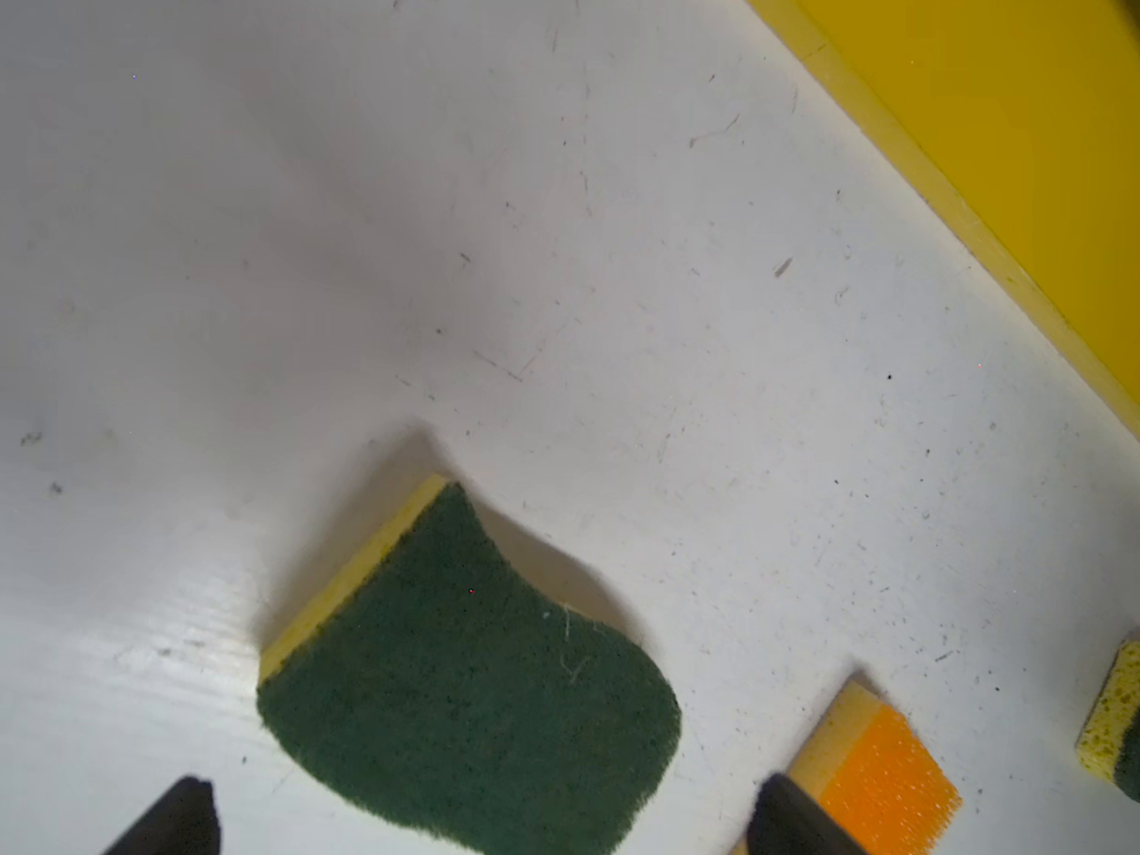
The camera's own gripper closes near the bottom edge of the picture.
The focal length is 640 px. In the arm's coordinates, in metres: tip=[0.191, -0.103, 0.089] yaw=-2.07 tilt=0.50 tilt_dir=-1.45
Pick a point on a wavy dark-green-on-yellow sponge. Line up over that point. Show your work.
Wavy dark-green-on-yellow sponge: pixel (478, 712)
Going straight down, the gripper lands at: (369, 638)
Error right in the image ≈ 0.027 m
Error up in the image ≈ -0.024 m
Image right, in the arm's axes = (cos(yaw), sin(yaw)) = (cos(-2.07), sin(-2.07)) = (-0.479, -0.878)
Image up, in the arm's axes = (-sin(yaw), cos(yaw)) = (0.878, -0.479)
Move = error right * image right + error up * image up = 0.027 * (-0.479, -0.878) + (-0.024) * (0.878, -0.479) = (-0.034, -0.012) m
New position = tip + move = (0.191, -0.103) + (-0.034, -0.012) = (0.157, -0.115) m
Length of the move = sqrt((-0.034)^2 + (-0.012)^2) = 0.036 m
Lined up to begin with (within 0.02 m)? 0.036 >= 0.02, so no
